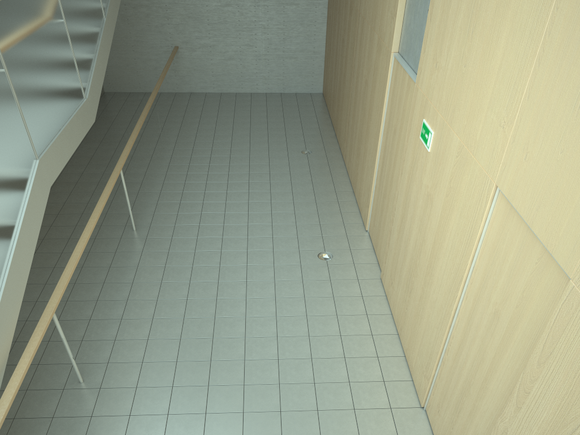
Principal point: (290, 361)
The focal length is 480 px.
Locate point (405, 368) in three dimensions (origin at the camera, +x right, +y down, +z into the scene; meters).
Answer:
(1.10, 0.07, 4.58)

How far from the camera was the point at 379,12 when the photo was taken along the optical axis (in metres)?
5.38

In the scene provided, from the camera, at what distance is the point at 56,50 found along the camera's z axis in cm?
429

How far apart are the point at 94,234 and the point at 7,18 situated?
2904 millimetres

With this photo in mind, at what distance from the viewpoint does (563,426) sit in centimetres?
220

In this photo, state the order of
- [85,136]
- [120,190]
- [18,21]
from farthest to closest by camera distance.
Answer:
[85,136]
[120,190]
[18,21]

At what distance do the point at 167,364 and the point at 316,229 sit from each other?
2.98m

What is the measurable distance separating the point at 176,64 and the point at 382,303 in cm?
803

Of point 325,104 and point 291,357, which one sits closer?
point 291,357

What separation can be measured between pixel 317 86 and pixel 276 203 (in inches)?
204

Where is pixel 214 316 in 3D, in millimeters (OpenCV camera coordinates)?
(-791, -471, 5073)

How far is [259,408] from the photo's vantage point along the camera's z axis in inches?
165

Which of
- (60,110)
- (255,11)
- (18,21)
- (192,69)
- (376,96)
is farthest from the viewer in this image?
(192,69)

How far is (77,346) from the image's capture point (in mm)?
4716

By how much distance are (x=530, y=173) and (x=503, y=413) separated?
129 centimetres

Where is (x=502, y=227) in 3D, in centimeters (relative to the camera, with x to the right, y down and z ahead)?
(123, -78, 278)

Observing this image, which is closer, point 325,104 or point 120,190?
point 120,190

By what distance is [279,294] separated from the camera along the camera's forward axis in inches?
211

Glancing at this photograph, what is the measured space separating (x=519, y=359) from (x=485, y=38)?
6.36 feet

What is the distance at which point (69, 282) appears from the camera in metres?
5.45

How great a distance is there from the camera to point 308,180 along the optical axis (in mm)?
7423

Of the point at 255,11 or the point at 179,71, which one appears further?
the point at 179,71

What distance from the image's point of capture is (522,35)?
247 centimetres
